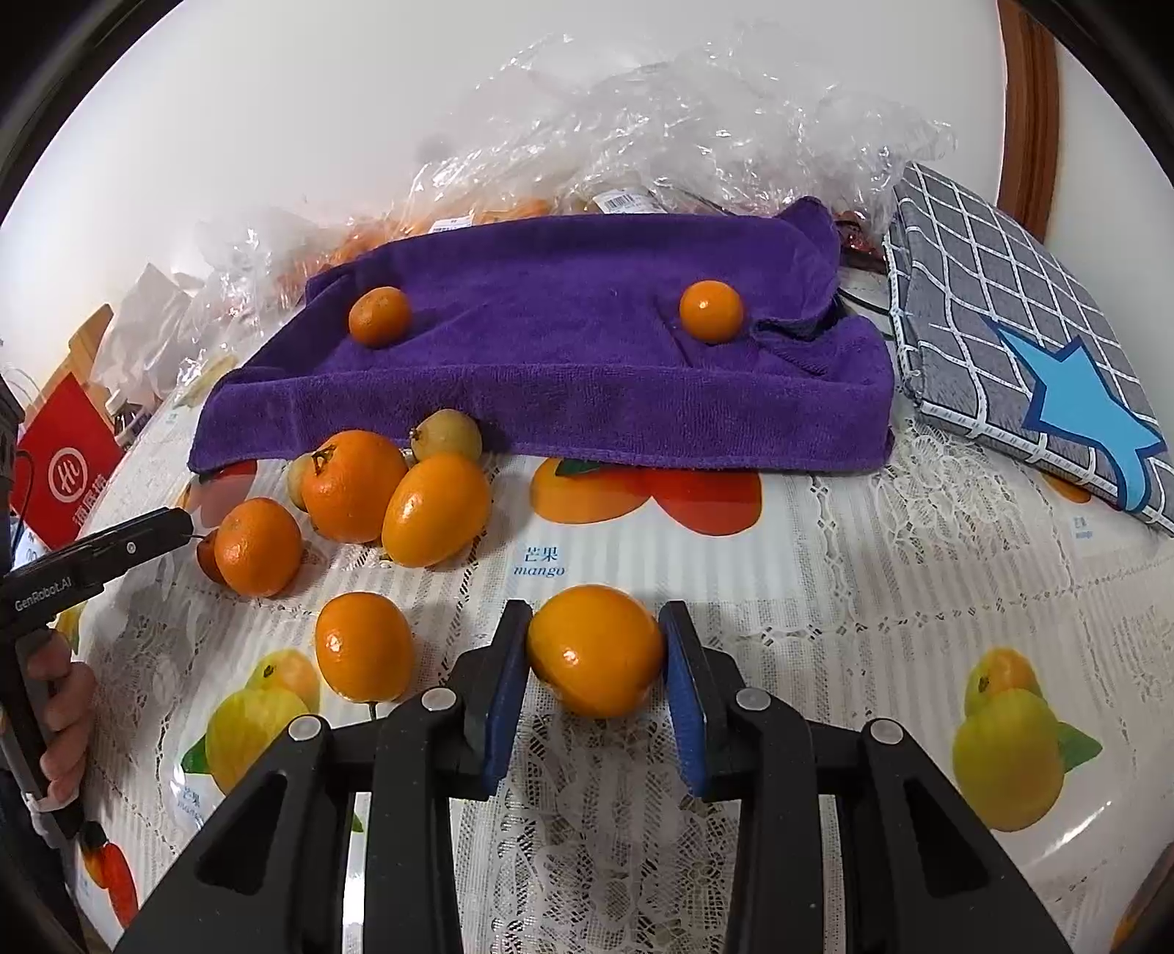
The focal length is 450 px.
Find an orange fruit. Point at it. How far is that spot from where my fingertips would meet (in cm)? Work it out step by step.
Where the fingertips would meet: pixel (599, 623), depth ≈ 12.9 cm
Orange fruit: pixel (596, 650), depth ≈ 9.8 cm
Forward = object depth - fingertip depth = 9.8 - 12.9 = -3.1 cm
Right of the fingertips ≈ -0.1 cm
Down from the fingertips ≈ -0.2 cm
Distance = √(forward² + right² + down²) = √((-3.1)² + (-0.1)² + (-0.2)²) = 3.1 cm
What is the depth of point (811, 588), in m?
0.129
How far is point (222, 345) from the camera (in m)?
0.302
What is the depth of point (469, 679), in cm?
8.6
